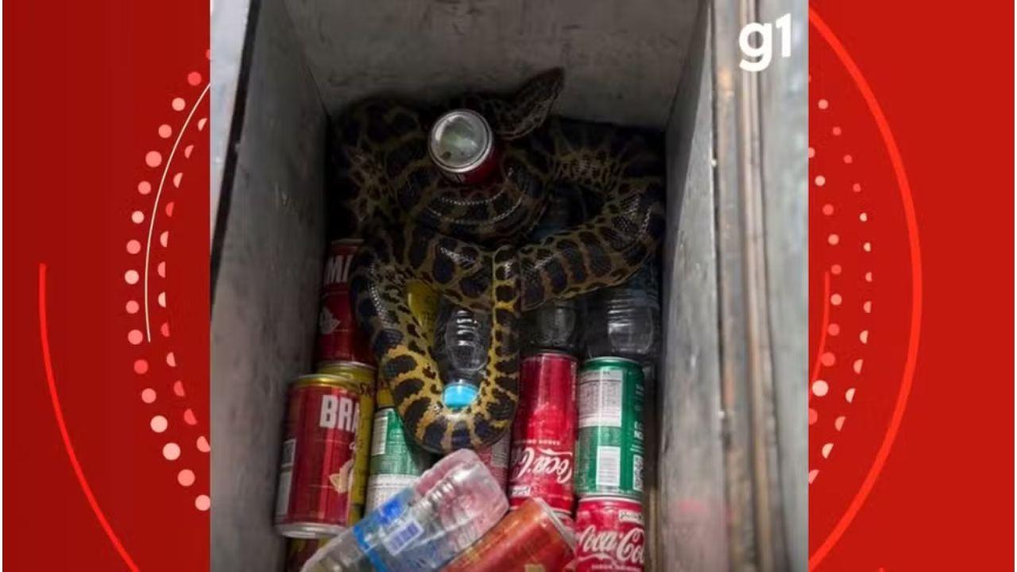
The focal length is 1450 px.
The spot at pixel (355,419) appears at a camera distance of 122 centimeters.
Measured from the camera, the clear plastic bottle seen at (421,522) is 118 centimeters away.
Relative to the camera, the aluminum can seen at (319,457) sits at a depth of 119 centimeters.
